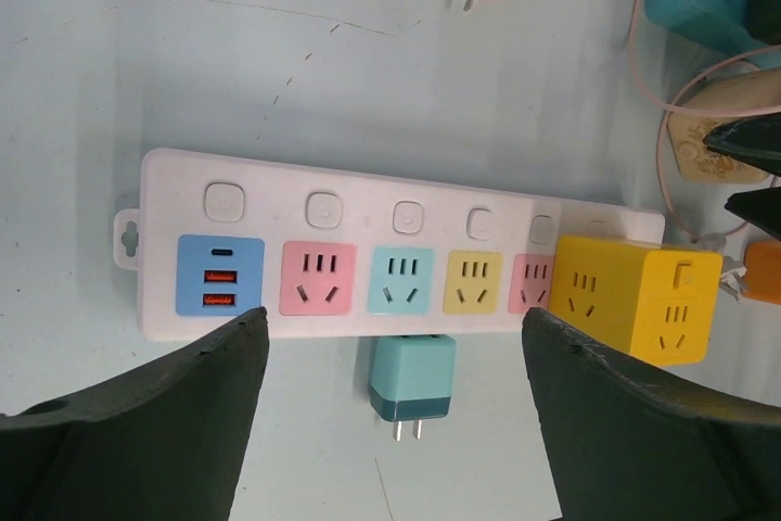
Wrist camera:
[request] Can you tell how far the teal plug located at (413, 358) is from the camera? In inches, please.
[reply] 9.6
[request] The teal plug located at (413, 358) width? In inches, please.
[reply] 1.7
[request] Roughly how far is the teal plug located at (413, 358) from the beige cube plug located at (770, 87) in the actual scene? In inches, please.
[reply] 10.9
